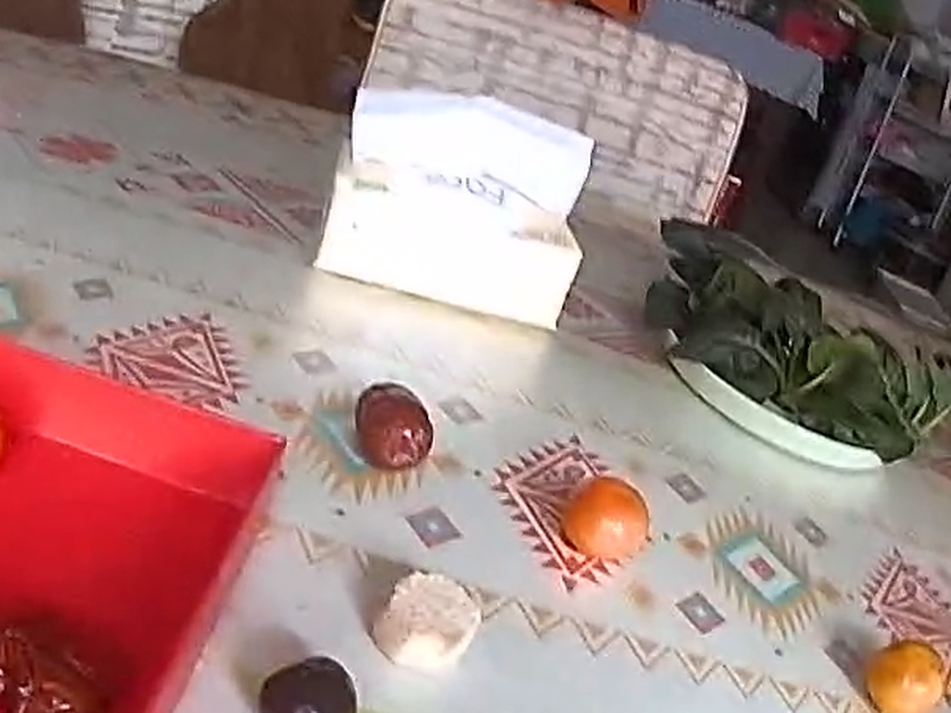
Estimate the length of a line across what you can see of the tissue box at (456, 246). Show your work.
Real size ≈ 13.8 cm
Opposite edges: (329, 212), (574, 278)
Size in pixels = √((574 - 329)² + (278 - 212)²) = 254 px
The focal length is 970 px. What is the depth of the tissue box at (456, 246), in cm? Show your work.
Distance from the camera = focal length · real size / size in pixels = 970 · 13.8 / 254 = 52.7 cm
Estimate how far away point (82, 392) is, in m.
0.33
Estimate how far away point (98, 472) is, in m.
0.34
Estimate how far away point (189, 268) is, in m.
0.48
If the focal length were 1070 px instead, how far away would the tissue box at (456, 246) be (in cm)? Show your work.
Distance from the camera = focal length · real size / size in pixels = 1070 · 13.8 / 254 = 58.1 cm
